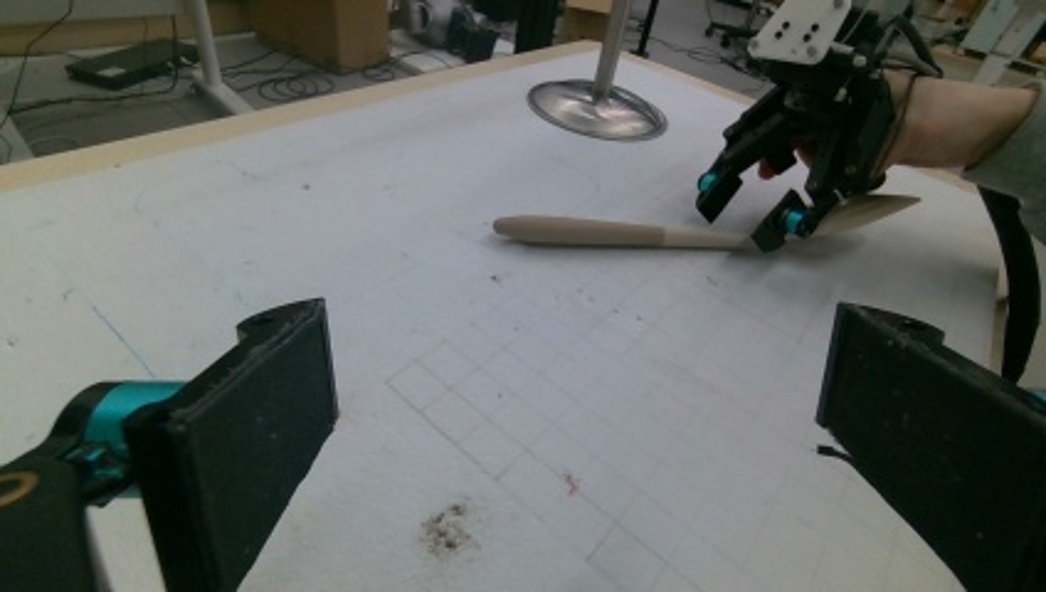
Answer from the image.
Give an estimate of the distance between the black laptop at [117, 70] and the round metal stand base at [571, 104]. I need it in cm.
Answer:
190.1 centimeters
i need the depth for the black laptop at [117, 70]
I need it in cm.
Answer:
173.5 centimeters
